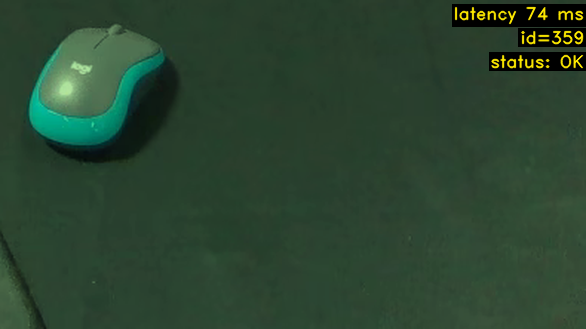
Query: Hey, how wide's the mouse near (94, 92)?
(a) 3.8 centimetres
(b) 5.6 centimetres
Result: b
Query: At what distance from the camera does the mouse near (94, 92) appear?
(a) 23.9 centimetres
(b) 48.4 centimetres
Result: b
